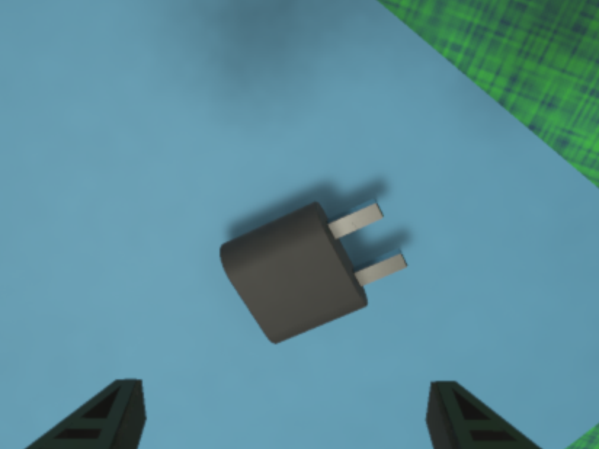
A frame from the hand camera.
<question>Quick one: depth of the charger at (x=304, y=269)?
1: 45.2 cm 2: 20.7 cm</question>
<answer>2</answer>
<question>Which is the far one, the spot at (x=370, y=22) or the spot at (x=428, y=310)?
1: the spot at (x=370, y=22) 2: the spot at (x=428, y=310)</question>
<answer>2</answer>
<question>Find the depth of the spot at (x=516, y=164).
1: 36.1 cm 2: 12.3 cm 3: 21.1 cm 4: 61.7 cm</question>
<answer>3</answer>
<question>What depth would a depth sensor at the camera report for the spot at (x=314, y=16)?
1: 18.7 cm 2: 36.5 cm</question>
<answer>1</answer>
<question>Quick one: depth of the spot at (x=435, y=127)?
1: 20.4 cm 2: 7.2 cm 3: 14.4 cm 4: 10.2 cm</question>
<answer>1</answer>
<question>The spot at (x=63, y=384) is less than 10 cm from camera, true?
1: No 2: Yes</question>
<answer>1</answer>
